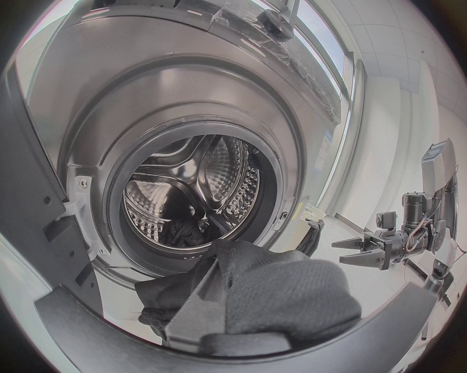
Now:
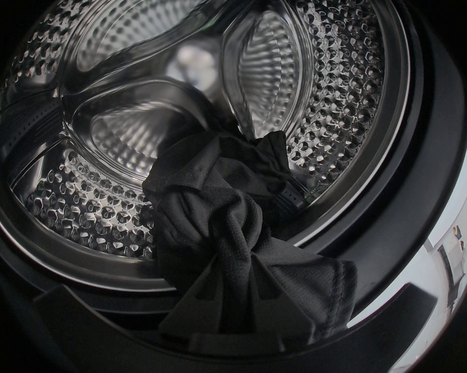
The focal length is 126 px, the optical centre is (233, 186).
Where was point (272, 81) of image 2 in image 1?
[221, 173]
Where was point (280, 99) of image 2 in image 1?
[226, 182]
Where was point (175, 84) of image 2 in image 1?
[176, 179]
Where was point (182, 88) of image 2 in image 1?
[179, 181]
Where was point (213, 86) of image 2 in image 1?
[192, 181]
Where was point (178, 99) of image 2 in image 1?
[176, 184]
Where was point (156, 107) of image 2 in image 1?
[166, 185]
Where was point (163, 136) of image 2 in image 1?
[165, 199]
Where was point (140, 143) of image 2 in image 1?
[153, 200]
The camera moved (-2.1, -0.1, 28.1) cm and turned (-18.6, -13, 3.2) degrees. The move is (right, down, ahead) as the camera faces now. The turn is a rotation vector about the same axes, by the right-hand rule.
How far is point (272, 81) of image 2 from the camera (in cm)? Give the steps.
Same point in image 1: (221, 173)
Lens distortion: too large to triangulate
Depth: about 21.2 cm
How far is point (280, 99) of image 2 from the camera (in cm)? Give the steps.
Same point in image 1: (226, 182)
Lens distortion: too large to triangulate
Depth: about 24.6 cm
